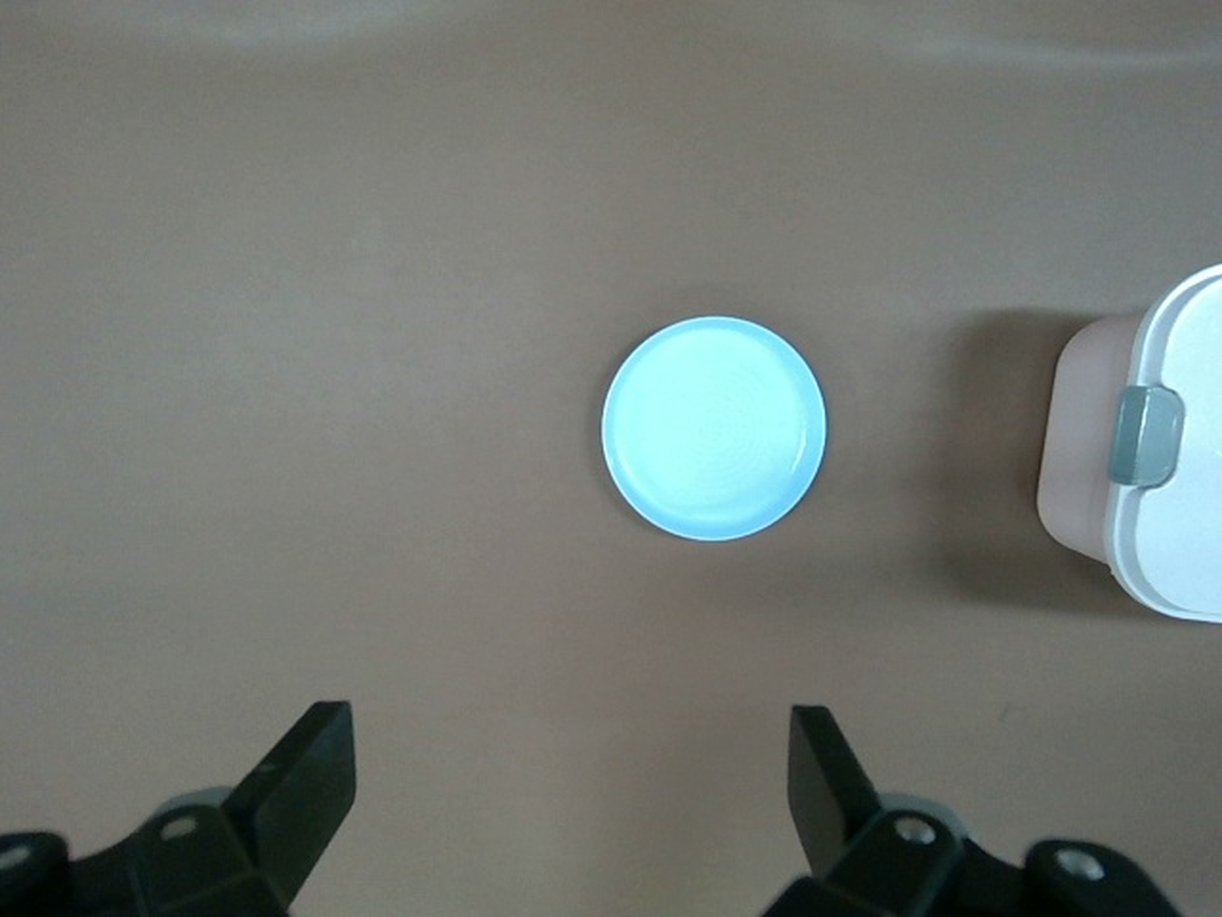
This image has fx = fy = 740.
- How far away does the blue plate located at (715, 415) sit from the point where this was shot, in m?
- 0.627m
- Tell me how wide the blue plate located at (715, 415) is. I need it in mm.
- 187mm
